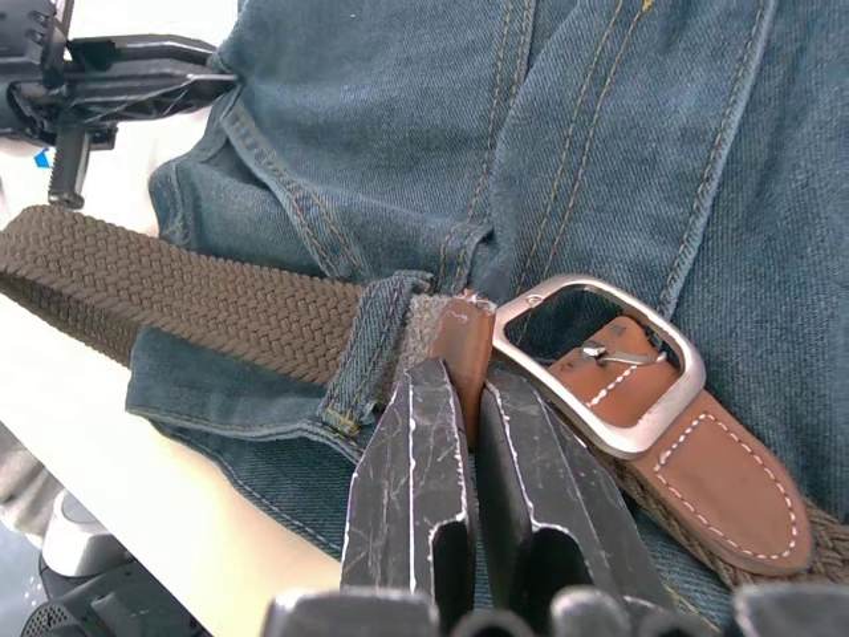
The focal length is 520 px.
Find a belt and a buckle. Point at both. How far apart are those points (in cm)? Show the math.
Belt: pixel (98, 279), depth ~ 17.5 cm
Buckle: pixel (624, 443), depth ~ 9.7 cm
Offset in the image plane ~ 15.2 cm
Depth offset = 17.5 - 9.7 = 7.8 cm
Straight-line distance = sqrt(offset in the image plane**2 + depth offset**2) = sqrt(15.2**2 + 7.8**2) = 17.1 cm
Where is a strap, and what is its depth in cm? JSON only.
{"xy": [709, 481], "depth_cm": 9.6}
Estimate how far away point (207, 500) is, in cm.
19.8
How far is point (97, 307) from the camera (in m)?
0.175
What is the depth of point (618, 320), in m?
0.113
